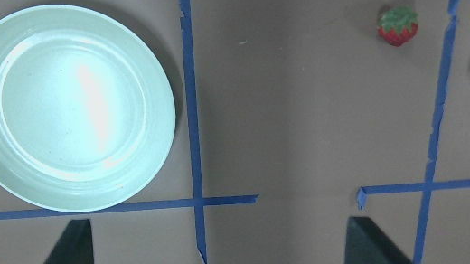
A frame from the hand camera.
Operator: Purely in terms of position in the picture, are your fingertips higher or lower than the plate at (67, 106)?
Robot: Lower
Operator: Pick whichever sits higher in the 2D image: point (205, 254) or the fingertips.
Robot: The fingertips
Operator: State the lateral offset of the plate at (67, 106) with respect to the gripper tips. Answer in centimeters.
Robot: 13.1 cm to the left
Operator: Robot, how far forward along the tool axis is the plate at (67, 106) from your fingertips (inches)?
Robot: About 9.6 in
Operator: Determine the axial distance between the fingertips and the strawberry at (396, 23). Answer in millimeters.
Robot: About 219 mm
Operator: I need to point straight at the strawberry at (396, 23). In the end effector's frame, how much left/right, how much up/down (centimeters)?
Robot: 15.8 cm to the right, 8.2 cm up
